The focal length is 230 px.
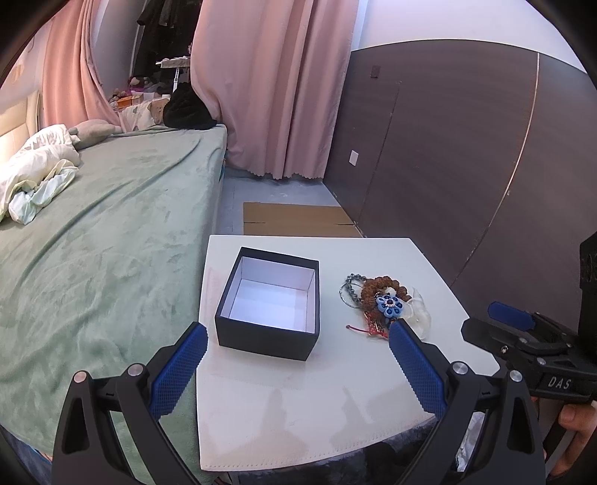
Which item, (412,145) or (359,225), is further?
(359,225)

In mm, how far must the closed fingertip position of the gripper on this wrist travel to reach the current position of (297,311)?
182

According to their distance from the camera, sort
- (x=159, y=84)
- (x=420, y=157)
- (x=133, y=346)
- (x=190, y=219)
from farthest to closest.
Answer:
(x=159, y=84) > (x=420, y=157) > (x=190, y=219) > (x=133, y=346)

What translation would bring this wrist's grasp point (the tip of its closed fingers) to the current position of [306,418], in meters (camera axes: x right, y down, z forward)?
(0.008, 0.135, 0.064)

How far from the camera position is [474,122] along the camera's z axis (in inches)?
20.94

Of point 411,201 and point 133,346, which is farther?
point 411,201

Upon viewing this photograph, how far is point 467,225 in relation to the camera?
64.6 cm

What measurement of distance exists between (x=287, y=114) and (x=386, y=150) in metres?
0.769

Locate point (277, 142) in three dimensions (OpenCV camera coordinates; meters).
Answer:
(-0.152, -0.830, 1.539)

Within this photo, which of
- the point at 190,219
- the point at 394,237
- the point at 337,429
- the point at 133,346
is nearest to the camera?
the point at 337,429

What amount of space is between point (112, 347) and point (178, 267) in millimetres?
170

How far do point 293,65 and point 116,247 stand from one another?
153.6cm

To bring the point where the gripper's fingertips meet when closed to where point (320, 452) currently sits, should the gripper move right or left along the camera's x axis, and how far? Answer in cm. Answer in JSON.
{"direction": "right", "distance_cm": 2.2}

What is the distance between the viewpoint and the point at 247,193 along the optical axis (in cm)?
156.6

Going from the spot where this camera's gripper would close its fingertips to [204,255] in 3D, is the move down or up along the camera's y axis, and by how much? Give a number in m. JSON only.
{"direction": "up", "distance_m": 0.034}

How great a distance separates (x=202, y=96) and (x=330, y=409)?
1.624 m

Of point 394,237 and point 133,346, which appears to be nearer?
point 133,346

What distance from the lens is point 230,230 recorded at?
3.929 feet

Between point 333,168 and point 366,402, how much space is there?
1.732 meters

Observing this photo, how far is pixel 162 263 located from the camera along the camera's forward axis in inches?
12.87

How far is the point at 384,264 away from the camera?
424 mm

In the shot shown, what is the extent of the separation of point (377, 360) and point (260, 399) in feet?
0.508

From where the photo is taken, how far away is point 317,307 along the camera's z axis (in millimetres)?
246

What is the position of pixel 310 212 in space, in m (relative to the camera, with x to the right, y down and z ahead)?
(0.078, -0.286, 1.492)

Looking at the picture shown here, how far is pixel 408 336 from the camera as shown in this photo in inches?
3.50

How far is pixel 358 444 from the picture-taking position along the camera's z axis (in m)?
0.173

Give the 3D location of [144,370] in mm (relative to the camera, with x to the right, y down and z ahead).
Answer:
(-55, 41, 60)
